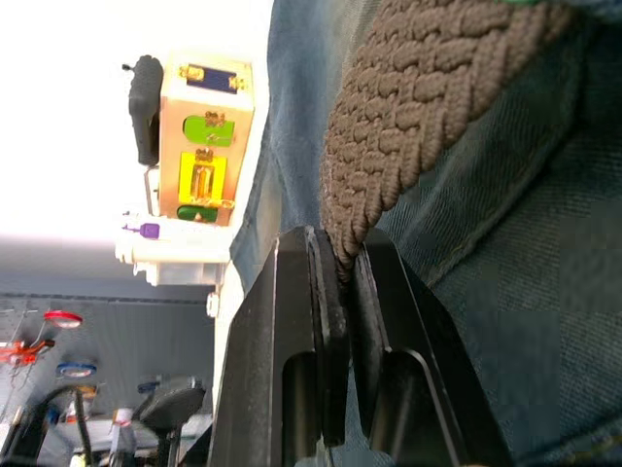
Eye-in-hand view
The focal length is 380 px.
What distance separates the point at [293, 122] from the weave near [418, 117]? (in centimetres) A rough figure will do. Don't use digits. twenty-one centimetres
What distance separates the point at [461, 36] from the point at [157, 158]? (in centimetres) A rough figure will do. Don't use digits. sixty-six centimetres
What distance separates the point at [330, 214] from the point at [212, 167]? (in centimetres) A rough figure will do. Don't use digits. sixty centimetres
